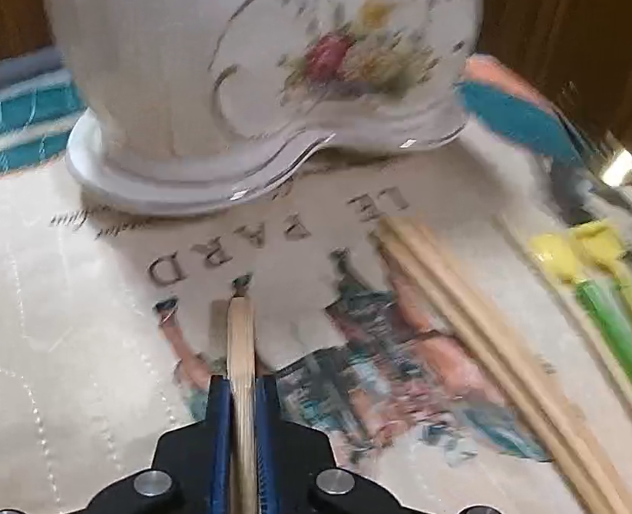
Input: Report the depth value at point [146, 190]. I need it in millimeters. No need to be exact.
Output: approximately 158 mm
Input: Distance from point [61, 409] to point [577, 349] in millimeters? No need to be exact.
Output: approximately 181 mm
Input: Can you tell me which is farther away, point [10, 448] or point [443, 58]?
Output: point [443, 58]
